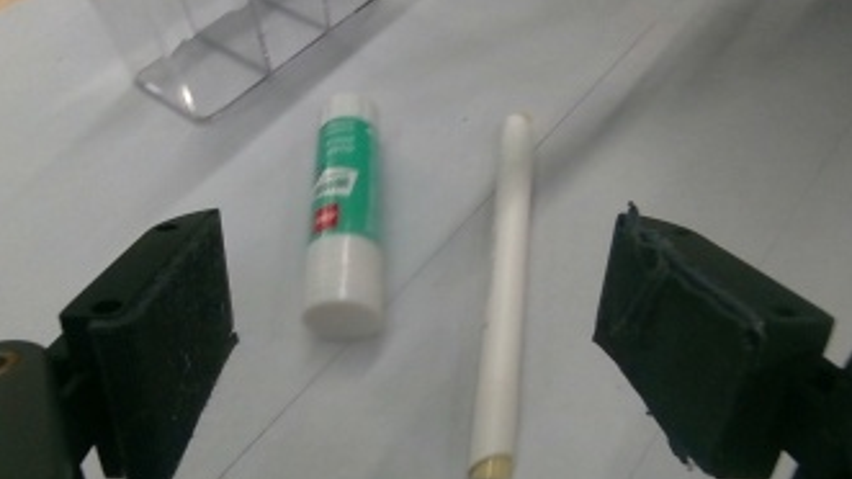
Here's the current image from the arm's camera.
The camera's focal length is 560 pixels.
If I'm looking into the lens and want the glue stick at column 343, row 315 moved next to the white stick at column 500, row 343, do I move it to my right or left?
left

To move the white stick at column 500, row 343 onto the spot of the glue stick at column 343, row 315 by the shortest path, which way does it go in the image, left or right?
left

